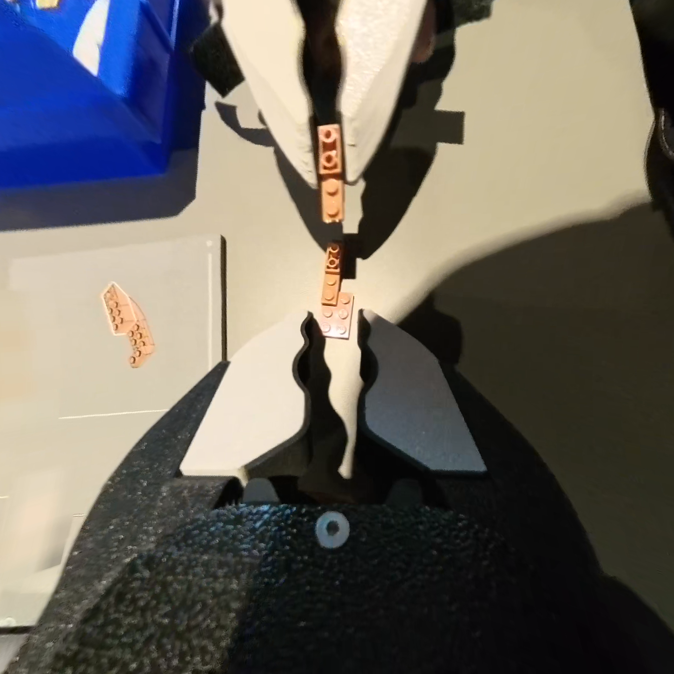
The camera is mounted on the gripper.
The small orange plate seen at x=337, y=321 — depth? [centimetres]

About 14.7 centimetres

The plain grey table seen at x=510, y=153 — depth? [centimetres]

About 15.9 centimetres

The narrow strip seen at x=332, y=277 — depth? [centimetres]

About 14.7 centimetres

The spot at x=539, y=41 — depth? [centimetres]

About 17.2 centimetres

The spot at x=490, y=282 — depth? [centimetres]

About 14.6 centimetres

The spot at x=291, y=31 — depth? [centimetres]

About 9.0 centimetres

